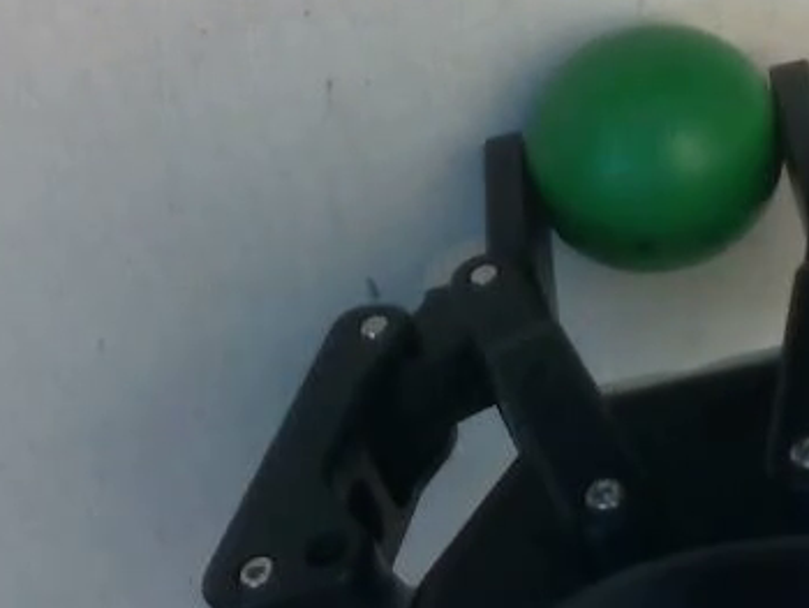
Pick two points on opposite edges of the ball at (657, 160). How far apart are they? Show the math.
Actual size ~ 4.1 cm
Endpoints: (657, 24), (657, 269)
Size in pixels = 269 - 24 = 245 px
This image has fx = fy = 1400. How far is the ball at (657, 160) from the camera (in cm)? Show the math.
Depth = focal length * actual size / size in pixels = 1400 * 4.1 / 245 = 23.4 cm
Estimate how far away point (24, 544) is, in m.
0.32
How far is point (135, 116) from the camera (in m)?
0.26
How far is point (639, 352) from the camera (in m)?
0.29
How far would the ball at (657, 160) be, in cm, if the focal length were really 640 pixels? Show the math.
Depth = focal length * actual size / size in pixels = 640 * 4.1 / 245 = 10.7 cm
